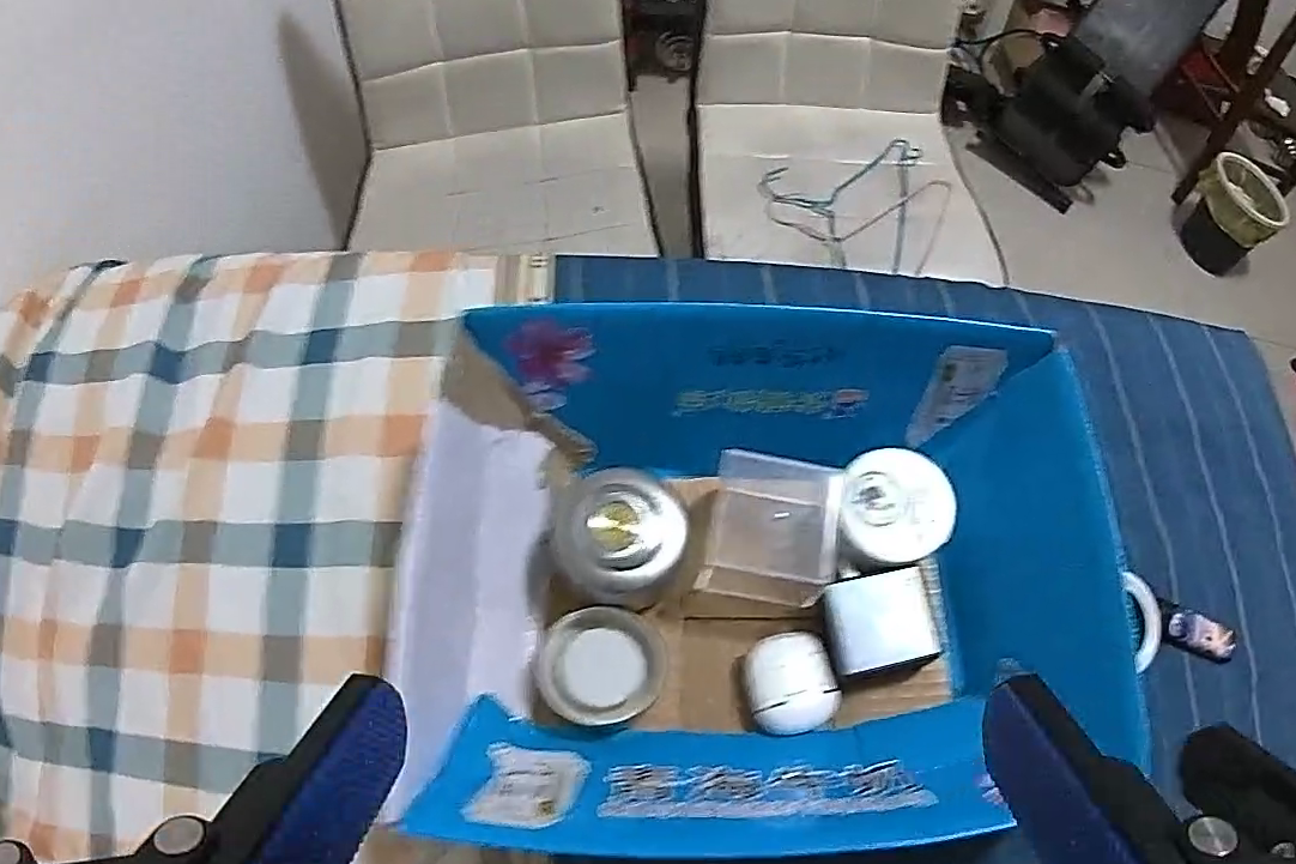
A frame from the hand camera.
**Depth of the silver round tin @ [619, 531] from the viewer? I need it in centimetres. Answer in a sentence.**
The camera is separated from the silver round tin @ [619, 531] by 36.4 cm.

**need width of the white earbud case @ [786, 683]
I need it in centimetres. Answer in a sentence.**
Edge to edge, the white earbud case @ [786, 683] spans 4.9 cm.

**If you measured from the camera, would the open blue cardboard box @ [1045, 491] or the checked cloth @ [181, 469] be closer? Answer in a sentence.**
In the comparison between the open blue cardboard box @ [1045, 491] and the checked cloth @ [181, 469], the closer to the camera is the open blue cardboard box.

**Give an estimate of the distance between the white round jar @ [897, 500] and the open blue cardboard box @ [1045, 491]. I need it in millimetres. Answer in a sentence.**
The 3D distance between the white round jar @ [897, 500] and the open blue cardboard box @ [1045, 491] comes to 82 mm.

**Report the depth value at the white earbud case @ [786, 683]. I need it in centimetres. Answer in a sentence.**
The depth of the white earbud case @ [786, 683] is 37.3 cm.

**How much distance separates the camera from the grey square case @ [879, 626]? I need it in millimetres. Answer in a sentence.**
The range from the camera to the grey square case @ [879, 626] is 375 mm.

